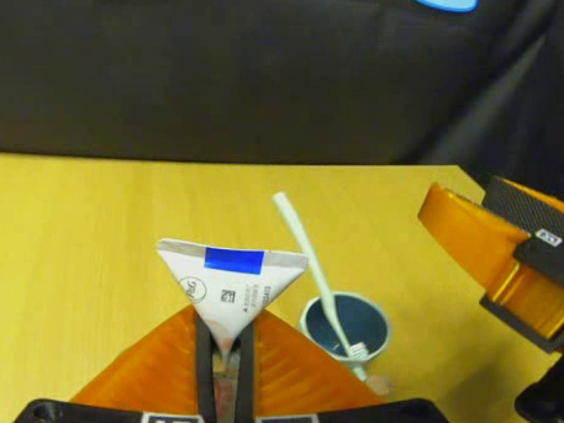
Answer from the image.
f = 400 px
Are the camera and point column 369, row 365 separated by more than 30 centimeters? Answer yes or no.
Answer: Yes
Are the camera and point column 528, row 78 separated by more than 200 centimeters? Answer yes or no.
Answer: No
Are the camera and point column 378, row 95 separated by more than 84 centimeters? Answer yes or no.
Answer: No
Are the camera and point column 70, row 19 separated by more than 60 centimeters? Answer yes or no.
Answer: No
